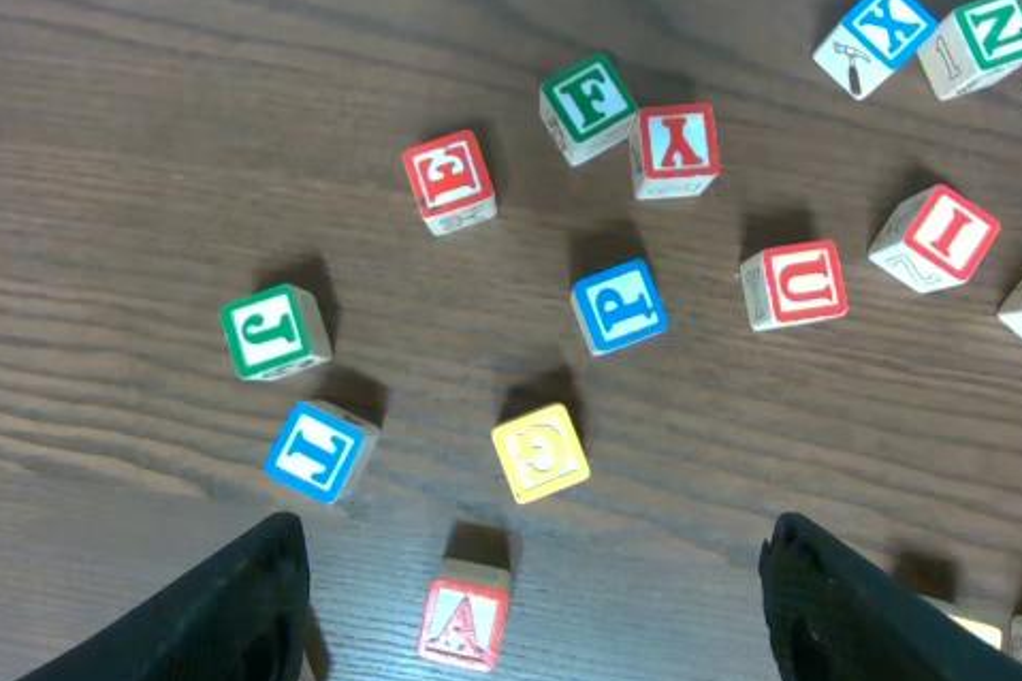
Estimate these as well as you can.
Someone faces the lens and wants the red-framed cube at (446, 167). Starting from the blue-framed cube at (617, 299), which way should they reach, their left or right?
Right
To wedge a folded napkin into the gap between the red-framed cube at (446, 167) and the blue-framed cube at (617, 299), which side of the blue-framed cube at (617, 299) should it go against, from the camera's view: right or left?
Left
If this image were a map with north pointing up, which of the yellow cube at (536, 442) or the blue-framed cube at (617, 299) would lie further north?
The blue-framed cube
